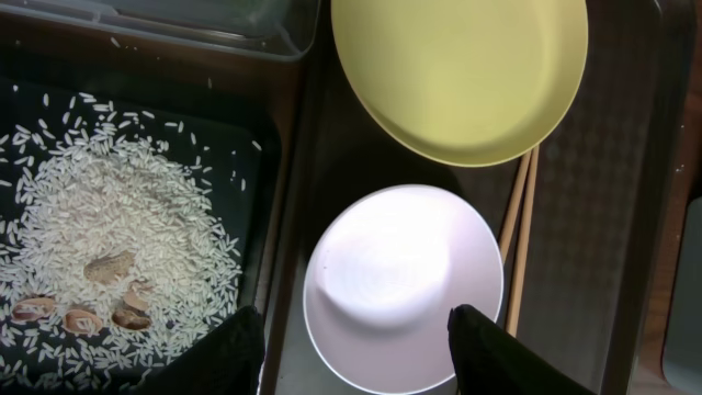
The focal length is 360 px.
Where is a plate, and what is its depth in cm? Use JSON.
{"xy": [406, 261], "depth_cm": 24.5}
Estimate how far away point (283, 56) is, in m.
0.216
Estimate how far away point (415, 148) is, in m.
0.229
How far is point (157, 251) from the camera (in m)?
0.200
